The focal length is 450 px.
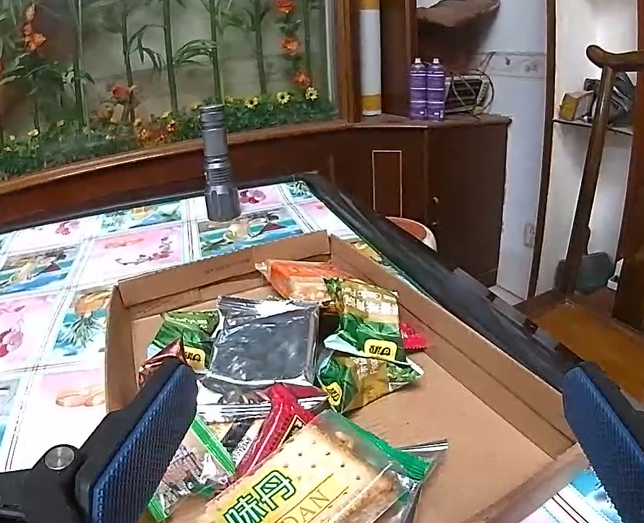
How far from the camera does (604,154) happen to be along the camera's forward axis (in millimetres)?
1133

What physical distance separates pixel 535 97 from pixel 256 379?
1568 mm

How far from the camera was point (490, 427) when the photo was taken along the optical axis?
226 mm

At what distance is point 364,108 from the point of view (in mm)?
1637

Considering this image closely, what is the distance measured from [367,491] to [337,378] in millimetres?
93

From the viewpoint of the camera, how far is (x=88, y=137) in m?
1.240

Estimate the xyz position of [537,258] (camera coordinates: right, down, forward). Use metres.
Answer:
(0.683, -0.002, 1.296)

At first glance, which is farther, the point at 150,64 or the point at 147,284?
the point at 150,64

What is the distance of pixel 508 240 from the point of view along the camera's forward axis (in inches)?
67.68

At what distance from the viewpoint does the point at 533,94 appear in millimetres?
1402

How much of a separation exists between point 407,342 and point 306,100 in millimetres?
1310

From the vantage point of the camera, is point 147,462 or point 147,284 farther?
point 147,284

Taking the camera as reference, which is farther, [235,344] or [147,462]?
[235,344]

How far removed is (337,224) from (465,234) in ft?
4.121

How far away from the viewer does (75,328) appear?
35.5 cm

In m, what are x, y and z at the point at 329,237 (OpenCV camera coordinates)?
(0.007, -0.023, 0.418)

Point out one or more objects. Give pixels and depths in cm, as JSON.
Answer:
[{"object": "cardboard tray", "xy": [503, 430], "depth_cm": 22.3}, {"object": "snacks", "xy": [286, 372], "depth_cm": 22.2}]

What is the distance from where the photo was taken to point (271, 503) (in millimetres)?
154
